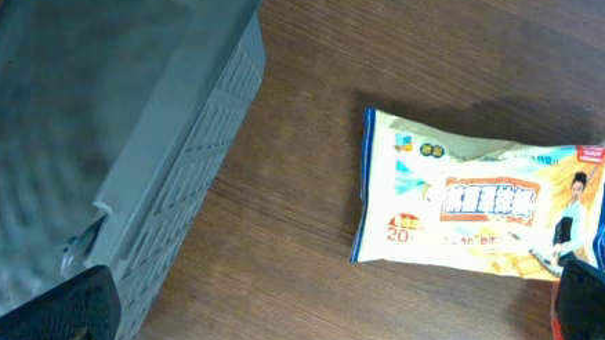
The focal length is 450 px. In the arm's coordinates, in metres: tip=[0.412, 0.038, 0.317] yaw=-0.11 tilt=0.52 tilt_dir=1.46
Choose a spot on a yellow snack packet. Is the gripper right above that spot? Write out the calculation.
Yellow snack packet: pixel (485, 205)
Spot straight below the gripper: (338, 187)
Offset right in the image ≈ 0.126 m
Offset up in the image ≈ -0.010 m
Image right, in the arm's axes = (cos(yaw), sin(yaw)) = (cos(-0.11), sin(-0.11)) = (0.994, -0.110)
Image up, in the arm's axes = (-sin(yaw), cos(yaw)) = (0.110, 0.994)
Move = offset right × image right + offset up × image up = 0.126 × (0.994, -0.110) + (-0.010) × (0.110, 0.994) = (0.124, -0.024) m
Target = tip + move = (0.412, 0.038) + (0.124, -0.024) = (0.536, 0.014) m
Length of the move = √(0.124² + (-0.024)²) = 0.126 m
Lined up (within 0.02 m)? 0.126 ≥ 0.02, so no
